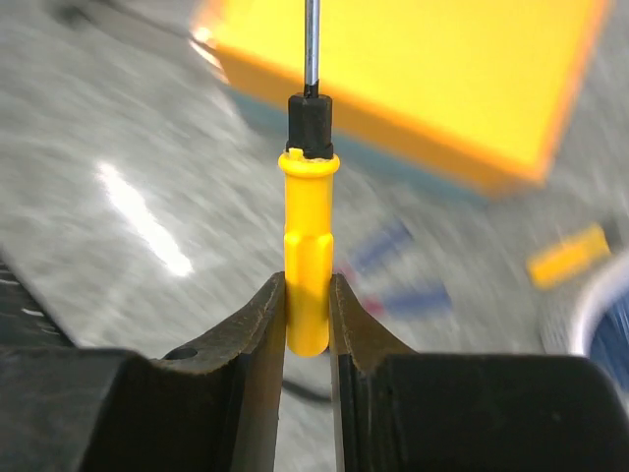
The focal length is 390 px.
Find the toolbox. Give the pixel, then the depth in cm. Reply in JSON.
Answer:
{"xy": [431, 79], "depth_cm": 24.6}

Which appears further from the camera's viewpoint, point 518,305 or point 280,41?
point 518,305

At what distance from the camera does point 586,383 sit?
1.26 inches

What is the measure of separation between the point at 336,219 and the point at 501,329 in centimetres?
19.9

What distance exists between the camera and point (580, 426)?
30 millimetres

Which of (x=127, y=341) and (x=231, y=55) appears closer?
(x=231, y=55)

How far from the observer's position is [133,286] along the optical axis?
14.73 inches

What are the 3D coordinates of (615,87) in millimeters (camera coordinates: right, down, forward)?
(308, -154, 402)

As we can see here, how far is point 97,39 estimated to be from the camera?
385 millimetres

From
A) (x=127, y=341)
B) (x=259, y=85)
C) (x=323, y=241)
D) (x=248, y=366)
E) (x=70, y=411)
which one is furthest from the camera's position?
(x=127, y=341)

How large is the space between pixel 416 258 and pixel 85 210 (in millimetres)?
329

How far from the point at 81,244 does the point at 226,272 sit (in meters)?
0.145

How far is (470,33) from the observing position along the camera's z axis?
248 mm

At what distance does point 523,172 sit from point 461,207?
14.5 centimetres

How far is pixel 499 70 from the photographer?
0.813ft

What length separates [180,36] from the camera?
1.272ft

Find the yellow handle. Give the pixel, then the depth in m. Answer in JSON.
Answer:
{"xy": [308, 256], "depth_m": 0.128}

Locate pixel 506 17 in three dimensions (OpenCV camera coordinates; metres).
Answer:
(0.120, -0.142, 0.250)

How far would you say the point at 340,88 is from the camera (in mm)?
242
